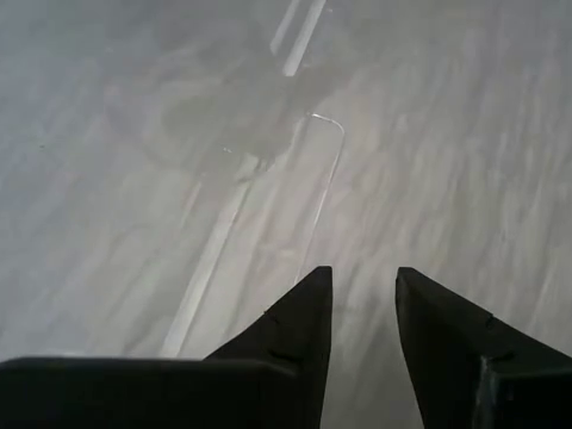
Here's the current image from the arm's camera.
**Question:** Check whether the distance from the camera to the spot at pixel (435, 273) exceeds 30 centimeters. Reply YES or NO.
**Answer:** NO

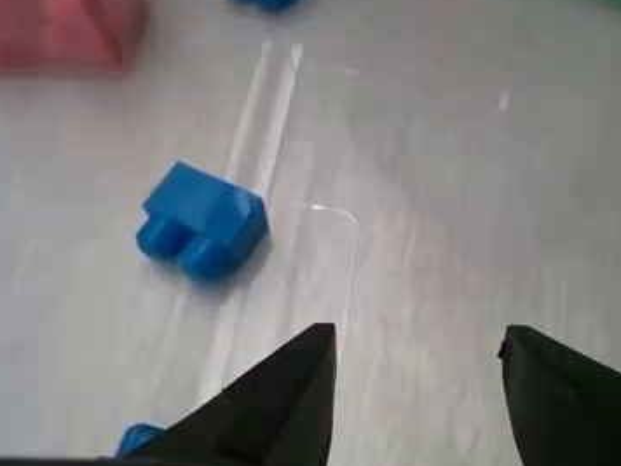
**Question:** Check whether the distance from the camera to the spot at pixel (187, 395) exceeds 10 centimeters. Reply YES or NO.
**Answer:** YES

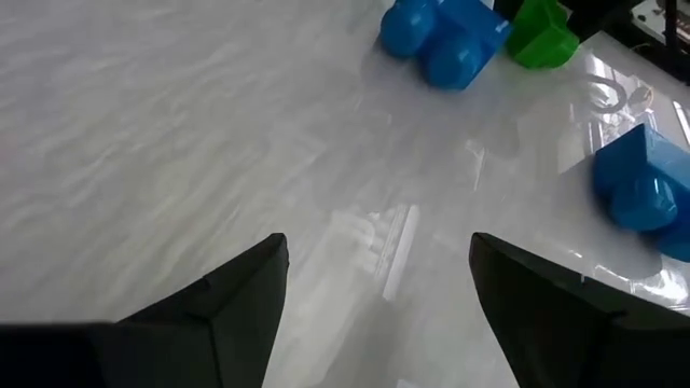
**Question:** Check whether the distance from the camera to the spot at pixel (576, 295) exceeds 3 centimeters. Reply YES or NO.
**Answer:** YES

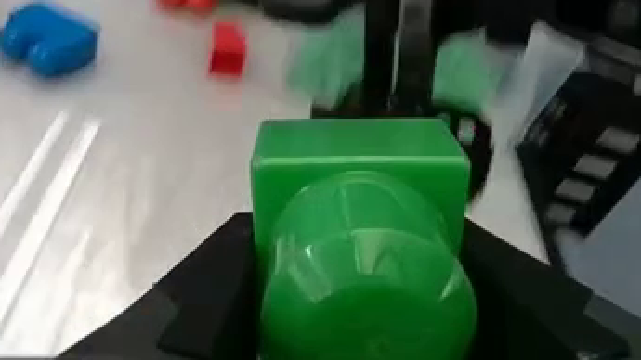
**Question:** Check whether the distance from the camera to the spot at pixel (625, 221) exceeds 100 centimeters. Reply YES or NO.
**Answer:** YES

